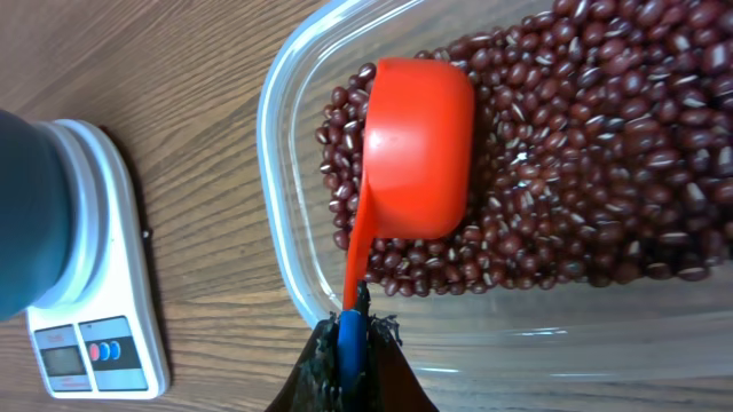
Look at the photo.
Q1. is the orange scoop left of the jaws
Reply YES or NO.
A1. NO

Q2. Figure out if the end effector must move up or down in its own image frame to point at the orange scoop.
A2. up

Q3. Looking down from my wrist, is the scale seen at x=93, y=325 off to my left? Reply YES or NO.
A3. YES

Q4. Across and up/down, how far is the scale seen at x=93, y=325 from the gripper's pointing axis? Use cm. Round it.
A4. left by 20 cm and down by 13 cm

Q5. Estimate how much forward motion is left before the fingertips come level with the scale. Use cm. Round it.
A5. 14 cm

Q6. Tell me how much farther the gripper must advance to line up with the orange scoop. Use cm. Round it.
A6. 3 cm

